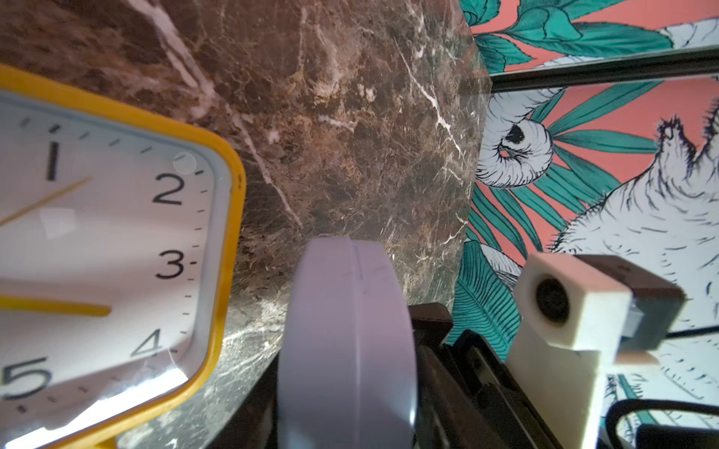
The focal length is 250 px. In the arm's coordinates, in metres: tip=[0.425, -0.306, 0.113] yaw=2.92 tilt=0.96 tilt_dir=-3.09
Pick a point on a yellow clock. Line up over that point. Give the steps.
Yellow clock: pixel (123, 186)
Going straight down, the gripper lands at: (353, 360)
Error right in the picture ≈ -0.042 m
Error up in the picture ≈ 0.061 m
Picture right, in the arm's axes = (cos(yaw), sin(yaw)) = (cos(2.92), sin(2.92)) = (-0.976, 0.220)
Picture up, in the arm's axes = (-sin(yaw), cos(yaw)) = (-0.220, -0.976)
Move = error right * picture right + error up * picture up = -0.042 * (-0.976, 0.220) + 0.061 * (-0.220, -0.976) = (0.028, -0.069) m
Target = tip + move = (0.425, -0.306) + (0.028, -0.069) = (0.453, -0.375) m
Distance to move = sqrt(0.028^2 + (-0.069)^2) = 0.074 m
Lined up before moving (within 0.02 m)? 0.074 >= 0.02, so no
